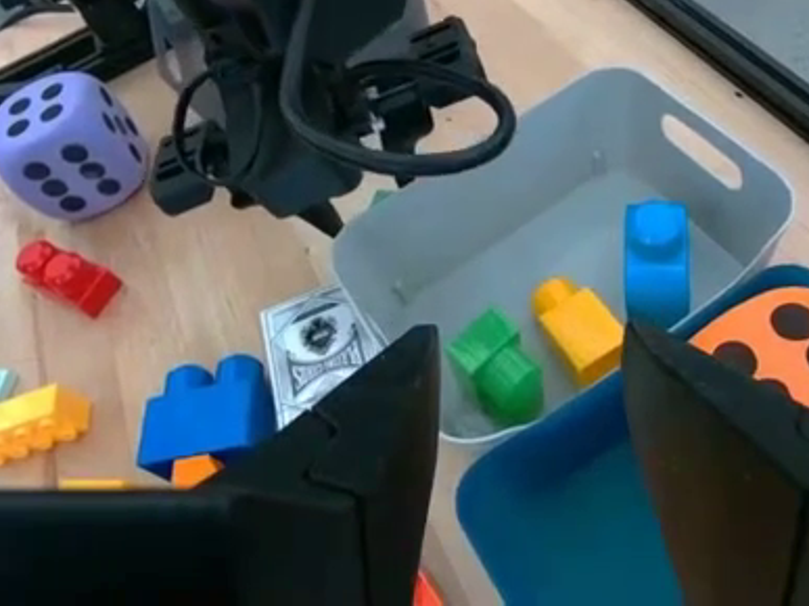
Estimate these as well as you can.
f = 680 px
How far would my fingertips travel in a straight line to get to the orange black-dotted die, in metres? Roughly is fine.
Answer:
Approx. 0.19 m
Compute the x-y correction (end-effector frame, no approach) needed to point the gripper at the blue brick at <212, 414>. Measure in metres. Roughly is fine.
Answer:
0.14 m to the left; 0.16 m down
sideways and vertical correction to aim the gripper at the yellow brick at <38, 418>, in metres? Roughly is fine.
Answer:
0.25 m to the left; 0.18 m down
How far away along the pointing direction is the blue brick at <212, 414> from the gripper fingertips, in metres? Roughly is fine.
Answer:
Approx. 0.21 m
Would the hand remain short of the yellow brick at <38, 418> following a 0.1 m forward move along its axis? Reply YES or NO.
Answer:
YES
